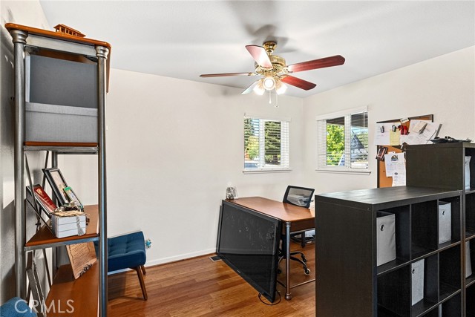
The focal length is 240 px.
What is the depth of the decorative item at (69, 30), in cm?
121.1
